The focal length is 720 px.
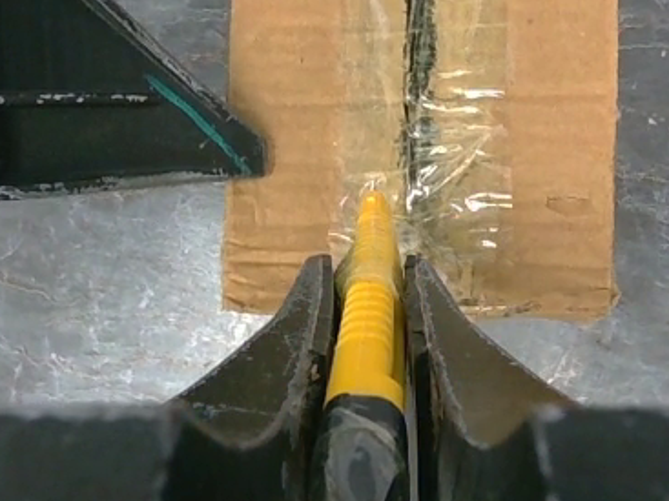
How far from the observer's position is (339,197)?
0.212 meters

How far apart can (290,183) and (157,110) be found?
4.4 cm

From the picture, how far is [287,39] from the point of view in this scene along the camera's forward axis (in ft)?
0.703

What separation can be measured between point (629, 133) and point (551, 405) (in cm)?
27.7

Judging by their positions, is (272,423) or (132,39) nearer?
(272,423)

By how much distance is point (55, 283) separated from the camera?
37.4 cm

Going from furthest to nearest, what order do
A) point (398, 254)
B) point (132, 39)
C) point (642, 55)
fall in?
point (642, 55) > point (132, 39) > point (398, 254)

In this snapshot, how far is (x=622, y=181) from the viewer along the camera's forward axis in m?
0.320

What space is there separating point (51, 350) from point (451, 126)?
25.9 cm

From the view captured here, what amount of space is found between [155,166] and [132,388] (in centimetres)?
19.5

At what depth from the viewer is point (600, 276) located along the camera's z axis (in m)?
0.194

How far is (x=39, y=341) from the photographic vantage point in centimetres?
37.5

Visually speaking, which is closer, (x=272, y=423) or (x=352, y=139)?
(x=272, y=423)

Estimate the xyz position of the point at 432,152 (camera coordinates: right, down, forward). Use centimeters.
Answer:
(2.9, -2.9, 20.5)

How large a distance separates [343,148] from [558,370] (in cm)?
17.3

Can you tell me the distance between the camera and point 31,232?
0.378 m

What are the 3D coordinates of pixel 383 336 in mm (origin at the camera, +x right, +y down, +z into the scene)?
(8, 13, 110)

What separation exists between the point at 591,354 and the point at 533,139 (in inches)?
6.19

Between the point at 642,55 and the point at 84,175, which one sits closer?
the point at 84,175

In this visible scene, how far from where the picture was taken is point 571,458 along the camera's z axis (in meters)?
0.034

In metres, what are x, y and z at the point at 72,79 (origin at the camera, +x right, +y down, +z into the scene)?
(-0.068, -0.045, 0.186)

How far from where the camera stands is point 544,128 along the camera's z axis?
0.654 ft

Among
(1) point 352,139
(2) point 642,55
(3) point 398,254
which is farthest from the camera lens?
(2) point 642,55
